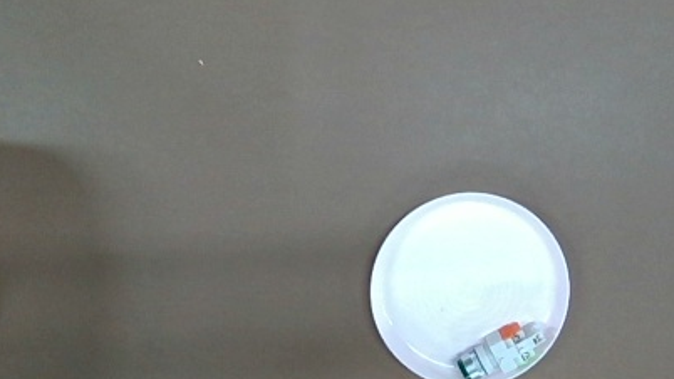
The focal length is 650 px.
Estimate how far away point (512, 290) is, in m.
0.614
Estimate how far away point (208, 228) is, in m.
0.610
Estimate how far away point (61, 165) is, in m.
0.602
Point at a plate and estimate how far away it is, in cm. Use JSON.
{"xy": [470, 265], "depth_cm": 61.2}
